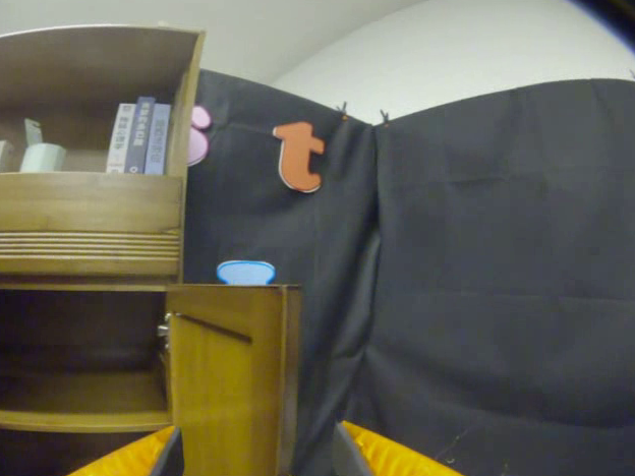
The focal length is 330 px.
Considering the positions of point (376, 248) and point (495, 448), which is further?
point (376, 248)

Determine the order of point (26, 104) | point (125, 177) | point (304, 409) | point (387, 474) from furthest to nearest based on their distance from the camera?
point (304, 409) → point (26, 104) → point (125, 177) → point (387, 474)

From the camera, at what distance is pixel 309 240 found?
3.167 feet

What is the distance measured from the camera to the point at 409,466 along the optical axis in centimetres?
8.8

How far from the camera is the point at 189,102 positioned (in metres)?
0.470

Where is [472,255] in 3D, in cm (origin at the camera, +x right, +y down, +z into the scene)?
(41.1, 3.5, 80.1)

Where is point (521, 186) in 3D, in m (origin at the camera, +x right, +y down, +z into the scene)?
(0.545, -0.178, 0.747)

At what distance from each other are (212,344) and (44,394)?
0.439 m

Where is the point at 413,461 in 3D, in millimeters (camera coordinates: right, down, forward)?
(41, 89, 92)

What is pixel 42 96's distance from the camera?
528 mm

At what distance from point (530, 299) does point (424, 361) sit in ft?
1.109

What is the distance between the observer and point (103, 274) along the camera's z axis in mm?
309

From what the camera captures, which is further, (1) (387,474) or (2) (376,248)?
(2) (376,248)

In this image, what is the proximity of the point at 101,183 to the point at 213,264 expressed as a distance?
485 mm

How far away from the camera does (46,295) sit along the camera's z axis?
511 millimetres

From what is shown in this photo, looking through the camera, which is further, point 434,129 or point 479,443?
point 434,129

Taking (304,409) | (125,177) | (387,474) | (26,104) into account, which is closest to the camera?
(387,474)

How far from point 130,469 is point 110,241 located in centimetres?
31.6

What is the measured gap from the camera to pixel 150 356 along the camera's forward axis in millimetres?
601

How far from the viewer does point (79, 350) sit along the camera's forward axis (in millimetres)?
521

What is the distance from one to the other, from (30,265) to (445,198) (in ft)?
3.148

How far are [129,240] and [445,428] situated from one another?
33.48 inches

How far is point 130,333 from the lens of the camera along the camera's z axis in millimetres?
594
